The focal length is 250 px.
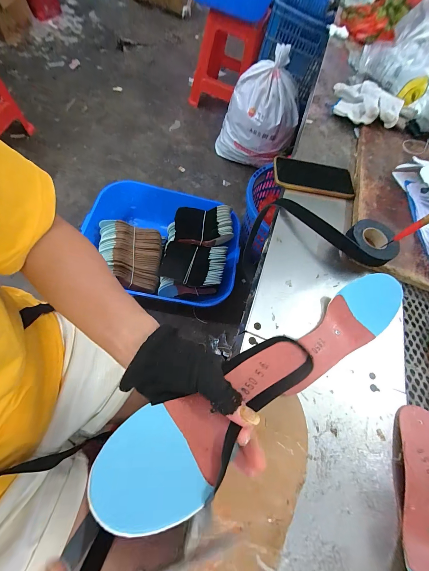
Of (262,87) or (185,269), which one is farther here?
(262,87)

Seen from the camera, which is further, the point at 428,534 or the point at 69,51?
the point at 69,51

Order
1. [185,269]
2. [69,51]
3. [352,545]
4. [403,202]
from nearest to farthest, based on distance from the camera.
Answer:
1. [352,545]
2. [403,202]
3. [185,269]
4. [69,51]

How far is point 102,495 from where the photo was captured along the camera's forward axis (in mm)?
138

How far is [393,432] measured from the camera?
31.3cm

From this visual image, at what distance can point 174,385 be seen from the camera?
0.695 ft

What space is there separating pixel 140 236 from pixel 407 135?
0.89 metres

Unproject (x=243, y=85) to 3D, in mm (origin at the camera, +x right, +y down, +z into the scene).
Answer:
(141, -962, 1197)

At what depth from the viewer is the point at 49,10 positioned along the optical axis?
5.681 ft

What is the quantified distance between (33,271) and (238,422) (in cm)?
26.3

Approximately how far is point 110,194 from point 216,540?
3.857 ft

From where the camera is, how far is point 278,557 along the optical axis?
239 millimetres

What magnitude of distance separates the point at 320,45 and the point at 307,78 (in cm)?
12.7

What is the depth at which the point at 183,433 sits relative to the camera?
0.648 feet

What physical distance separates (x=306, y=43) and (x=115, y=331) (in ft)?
5.30

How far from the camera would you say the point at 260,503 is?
25.6 centimetres

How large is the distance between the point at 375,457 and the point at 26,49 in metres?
2.64

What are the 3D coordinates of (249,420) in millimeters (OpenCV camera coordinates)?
(28, 110, 203)

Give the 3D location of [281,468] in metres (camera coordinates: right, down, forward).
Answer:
(0.074, 0.201, 0.273)

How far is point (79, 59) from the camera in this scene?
166.3 centimetres

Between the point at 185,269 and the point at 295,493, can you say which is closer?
the point at 295,493

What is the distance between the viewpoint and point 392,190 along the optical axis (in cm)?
49.7

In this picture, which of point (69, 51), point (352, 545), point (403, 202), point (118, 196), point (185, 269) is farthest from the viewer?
point (69, 51)
